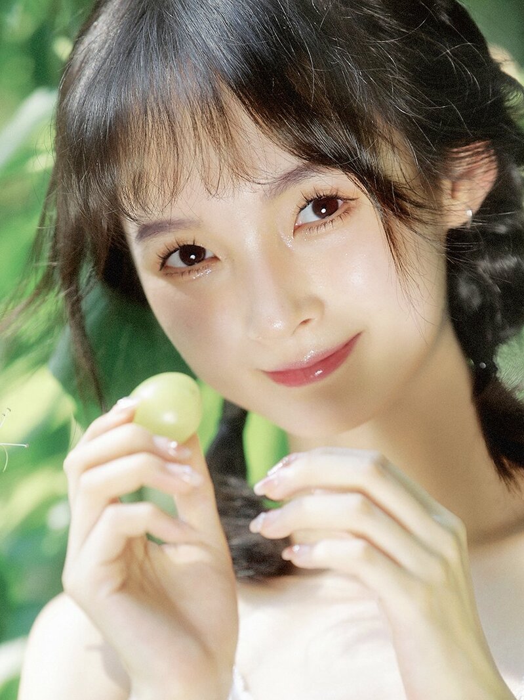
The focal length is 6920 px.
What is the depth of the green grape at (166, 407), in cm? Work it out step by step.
Opposite edges: (130, 398), (201, 398)
Real size ≈ 3.0 cm
Size in pixels = 201 − 130 = 71 px
Distance from the camera = focal length × real size ÷ size in pixels = 6920 × 3.0 ÷ 71 = 292.4 cm
